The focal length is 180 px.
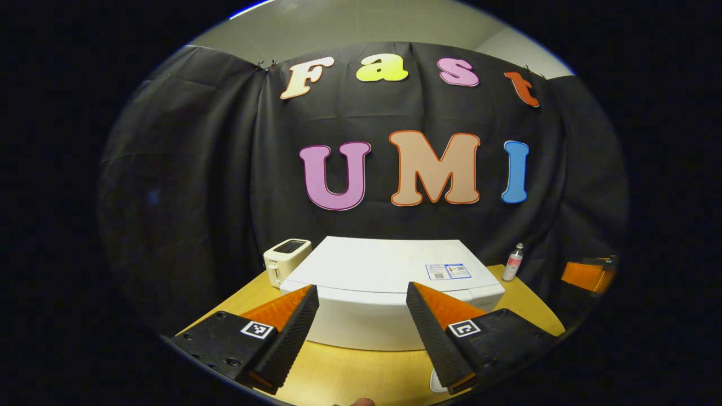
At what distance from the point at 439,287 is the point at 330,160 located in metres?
0.67

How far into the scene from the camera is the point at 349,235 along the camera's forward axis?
30.26 inches

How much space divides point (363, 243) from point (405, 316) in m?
0.28

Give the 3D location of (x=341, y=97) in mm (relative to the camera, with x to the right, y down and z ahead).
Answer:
(-91, -561, 693)

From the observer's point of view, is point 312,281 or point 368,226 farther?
point 368,226

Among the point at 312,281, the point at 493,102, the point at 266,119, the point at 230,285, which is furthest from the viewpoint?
the point at 266,119

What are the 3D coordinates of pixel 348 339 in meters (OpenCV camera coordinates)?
(-0.026, 0.303, 0.263)

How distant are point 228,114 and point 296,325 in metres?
1.06

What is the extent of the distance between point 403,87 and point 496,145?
1.650 feet

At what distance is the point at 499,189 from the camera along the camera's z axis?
61.3 centimetres

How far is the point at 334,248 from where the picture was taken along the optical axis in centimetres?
45.7

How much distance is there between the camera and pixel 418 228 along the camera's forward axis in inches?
27.59

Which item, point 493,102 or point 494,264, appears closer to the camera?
point 493,102

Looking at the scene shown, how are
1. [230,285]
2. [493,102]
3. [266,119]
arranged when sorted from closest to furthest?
1. [493,102]
2. [230,285]
3. [266,119]

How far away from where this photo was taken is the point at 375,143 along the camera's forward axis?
2.258 feet

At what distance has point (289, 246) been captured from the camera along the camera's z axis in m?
0.68

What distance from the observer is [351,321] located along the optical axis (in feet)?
0.83

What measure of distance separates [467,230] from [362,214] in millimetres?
457

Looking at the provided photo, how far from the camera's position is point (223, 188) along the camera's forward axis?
2.258 feet

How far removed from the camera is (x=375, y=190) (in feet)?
2.35

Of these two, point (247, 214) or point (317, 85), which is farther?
point (247, 214)

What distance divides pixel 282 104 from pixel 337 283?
1.00 meters

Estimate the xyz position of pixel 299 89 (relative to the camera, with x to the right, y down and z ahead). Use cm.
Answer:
(-32.5, -69.3, 72.6)
